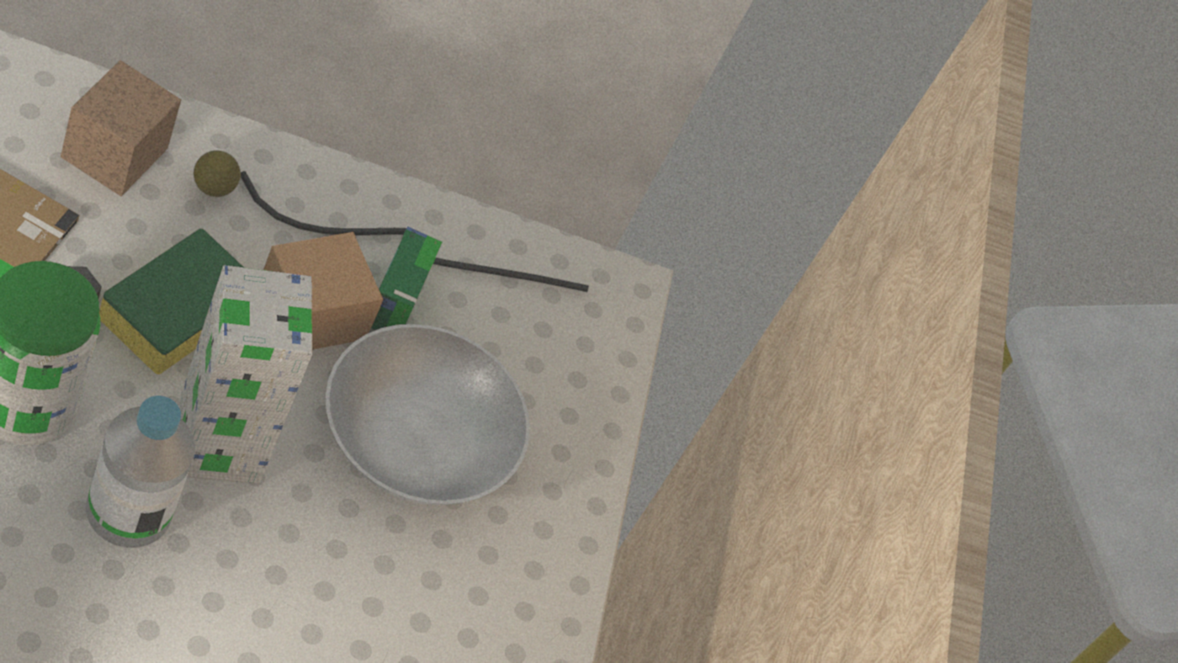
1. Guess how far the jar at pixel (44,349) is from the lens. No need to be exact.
1.7 meters
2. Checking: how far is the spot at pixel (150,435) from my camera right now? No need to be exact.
1.7 meters
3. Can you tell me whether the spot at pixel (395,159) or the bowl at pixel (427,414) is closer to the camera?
the bowl at pixel (427,414)
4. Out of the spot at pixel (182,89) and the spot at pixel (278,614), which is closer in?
the spot at pixel (278,614)
